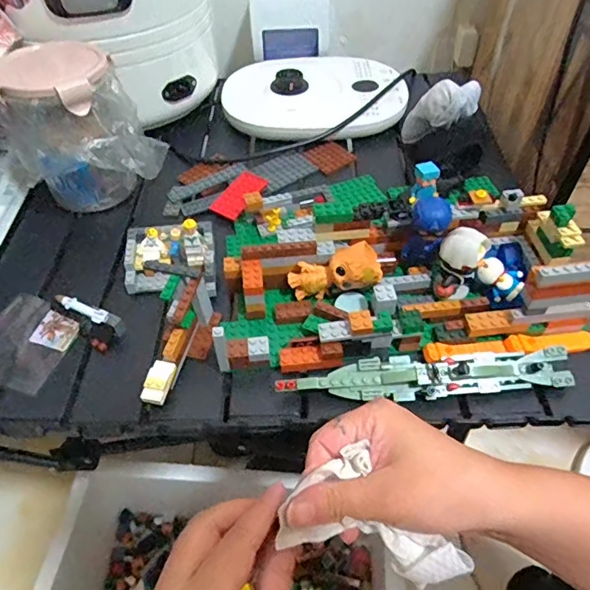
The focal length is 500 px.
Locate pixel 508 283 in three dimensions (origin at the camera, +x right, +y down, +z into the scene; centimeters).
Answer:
(17.8, -1.0, 41.9)

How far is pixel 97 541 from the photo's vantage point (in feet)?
2.349

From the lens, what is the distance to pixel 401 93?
2.081 feet

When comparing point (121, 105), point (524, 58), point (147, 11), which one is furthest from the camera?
point (524, 58)

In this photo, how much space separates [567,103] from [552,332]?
0.262 m

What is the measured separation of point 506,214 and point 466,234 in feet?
0.213

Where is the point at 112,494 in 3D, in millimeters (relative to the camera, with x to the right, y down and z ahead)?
(-271, 295, 742)

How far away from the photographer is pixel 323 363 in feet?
1.283

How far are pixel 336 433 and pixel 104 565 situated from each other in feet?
1.909

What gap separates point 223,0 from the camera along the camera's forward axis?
0.691m

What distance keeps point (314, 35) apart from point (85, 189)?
396mm

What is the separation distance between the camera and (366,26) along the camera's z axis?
804mm

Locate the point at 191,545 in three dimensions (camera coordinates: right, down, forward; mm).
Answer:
(-52, 127, 255)

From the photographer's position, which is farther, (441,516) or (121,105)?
(121,105)

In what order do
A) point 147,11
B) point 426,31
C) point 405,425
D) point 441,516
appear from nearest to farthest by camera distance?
point 441,516 < point 405,425 < point 147,11 < point 426,31

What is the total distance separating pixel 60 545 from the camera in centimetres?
57.3

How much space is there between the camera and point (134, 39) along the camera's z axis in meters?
0.534

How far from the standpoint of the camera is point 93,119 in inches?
18.09

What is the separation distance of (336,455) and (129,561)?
556mm

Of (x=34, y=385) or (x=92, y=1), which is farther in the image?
(x=92, y=1)

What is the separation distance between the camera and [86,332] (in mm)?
427

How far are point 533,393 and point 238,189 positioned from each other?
1.118ft

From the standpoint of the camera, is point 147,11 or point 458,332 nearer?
point 458,332
